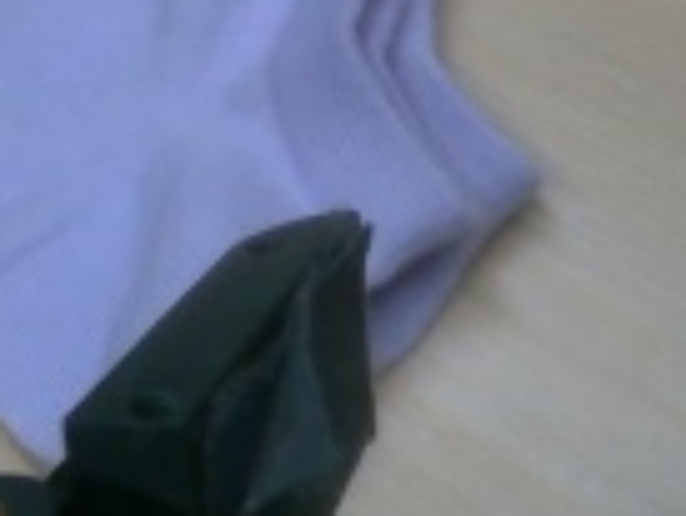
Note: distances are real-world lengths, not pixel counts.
distance from the spot at pixel (368, 493) to the spot at pixel (453, 263)? Reply in plain English. Approximately 3.6 cm.
checking depth order, the spot at pixel (368, 493) or the spot at pixel (247, 37) nearer the camera? Reply in plain English. That's the spot at pixel (368, 493).
how far away is the spot at pixel (443, 217) from the camera in this shot
Reply in plain English. I'd estimate 16.2 cm.
Given the spot at pixel (648, 137) and the spot at pixel (297, 252), return the one closer to the camera. Reply in plain English. The spot at pixel (297, 252) is closest.
